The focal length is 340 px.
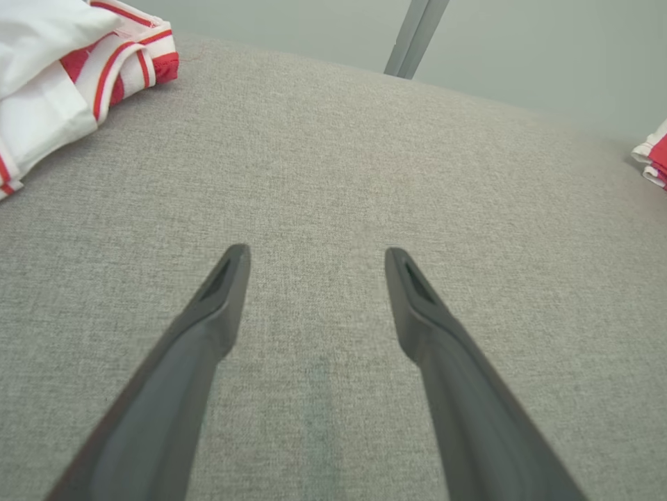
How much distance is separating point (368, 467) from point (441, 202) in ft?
0.530

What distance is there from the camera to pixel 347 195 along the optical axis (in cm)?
20.5

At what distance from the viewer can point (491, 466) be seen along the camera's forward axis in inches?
2.31

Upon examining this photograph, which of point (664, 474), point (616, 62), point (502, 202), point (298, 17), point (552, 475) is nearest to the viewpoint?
point (552, 475)

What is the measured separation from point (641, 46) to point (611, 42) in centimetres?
7.4

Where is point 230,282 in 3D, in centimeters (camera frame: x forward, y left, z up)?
(8.8, 2.7, -0.8)

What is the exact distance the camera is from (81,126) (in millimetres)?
152

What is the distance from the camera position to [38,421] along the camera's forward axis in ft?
0.335

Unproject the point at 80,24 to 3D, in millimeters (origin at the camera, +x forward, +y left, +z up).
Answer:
(149, 126, 113)

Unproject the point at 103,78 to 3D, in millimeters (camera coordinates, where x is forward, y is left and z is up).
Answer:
(169, 126, 95)

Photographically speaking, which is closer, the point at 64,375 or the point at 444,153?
the point at 64,375

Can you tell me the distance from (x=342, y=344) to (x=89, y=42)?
19.7 centimetres

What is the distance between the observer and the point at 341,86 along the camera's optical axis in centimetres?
29.0

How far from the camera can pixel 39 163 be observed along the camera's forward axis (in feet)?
0.494

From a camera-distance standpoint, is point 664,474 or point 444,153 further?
point 444,153

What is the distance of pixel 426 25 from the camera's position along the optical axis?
0.573 meters

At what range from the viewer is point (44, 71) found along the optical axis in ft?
0.503

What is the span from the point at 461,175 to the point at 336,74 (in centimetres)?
14.7

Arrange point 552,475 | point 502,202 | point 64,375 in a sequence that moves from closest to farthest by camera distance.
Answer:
1. point 552,475
2. point 64,375
3. point 502,202

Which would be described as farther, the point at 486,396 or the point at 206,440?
the point at 206,440

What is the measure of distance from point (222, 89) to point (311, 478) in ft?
0.785

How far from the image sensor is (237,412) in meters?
0.124

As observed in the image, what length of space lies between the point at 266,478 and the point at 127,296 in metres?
0.088
